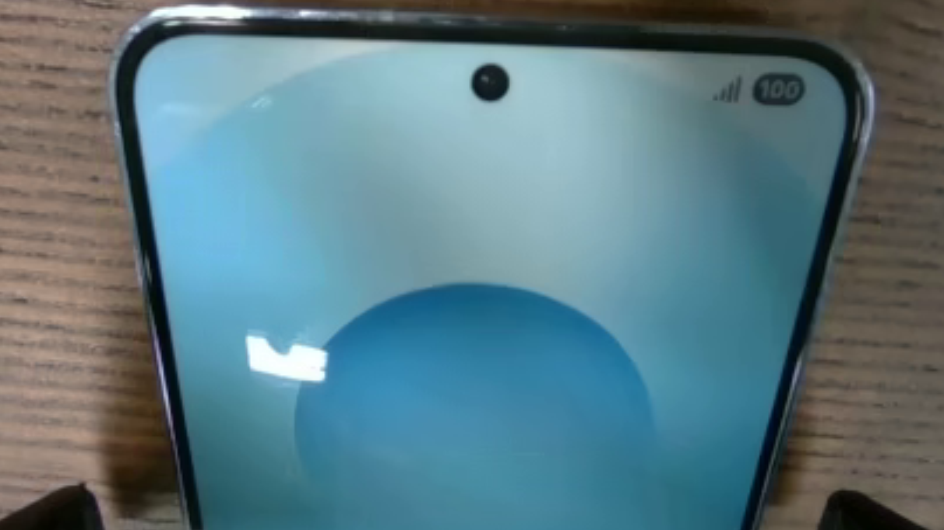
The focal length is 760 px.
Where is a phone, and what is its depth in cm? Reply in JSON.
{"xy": [487, 220], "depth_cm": 7.6}
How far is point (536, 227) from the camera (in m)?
0.076
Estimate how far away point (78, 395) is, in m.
0.095
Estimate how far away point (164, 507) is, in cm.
10.3
